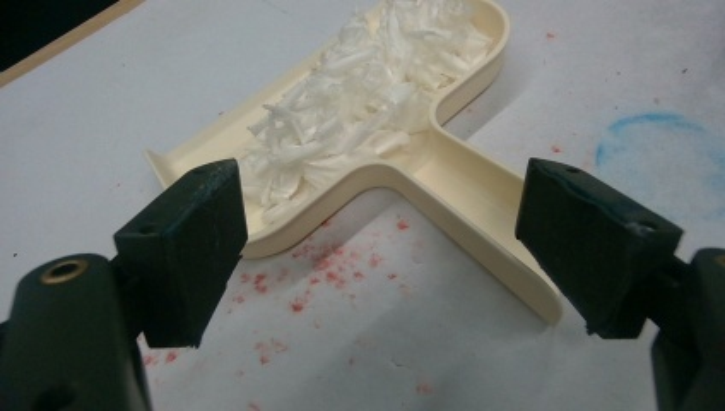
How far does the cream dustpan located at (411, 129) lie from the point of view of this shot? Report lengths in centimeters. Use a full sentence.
Measured from the camera, the cream dustpan located at (411, 129) is 15 centimeters away.
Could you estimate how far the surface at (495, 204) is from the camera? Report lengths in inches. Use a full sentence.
Seen from the camera, the surface at (495, 204) lies at a depth of 6 inches.
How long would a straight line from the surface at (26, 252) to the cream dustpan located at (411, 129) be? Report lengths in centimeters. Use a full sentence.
The distance from the surface at (26, 252) to the cream dustpan located at (411, 129) is 21 centimeters.
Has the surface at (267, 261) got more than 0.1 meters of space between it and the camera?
yes
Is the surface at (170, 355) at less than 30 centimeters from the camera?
yes
